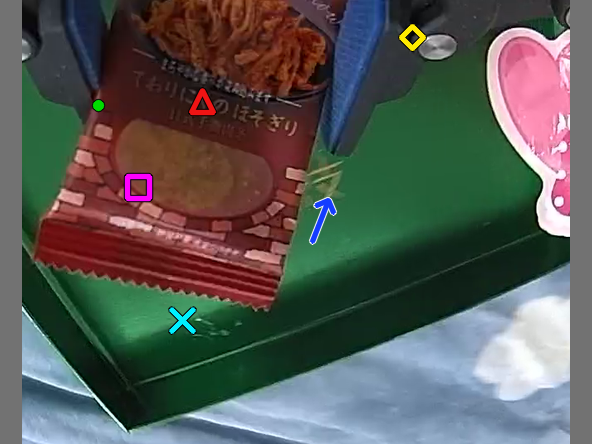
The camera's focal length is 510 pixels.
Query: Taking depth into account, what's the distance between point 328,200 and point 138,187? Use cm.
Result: 15.9 cm
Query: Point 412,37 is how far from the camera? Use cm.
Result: 8.1 cm
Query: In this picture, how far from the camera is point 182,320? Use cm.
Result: 26.6 cm
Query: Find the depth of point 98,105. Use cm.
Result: 9.1 cm
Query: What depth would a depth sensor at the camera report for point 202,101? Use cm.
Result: 10.1 cm
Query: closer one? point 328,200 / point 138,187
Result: Point 138,187
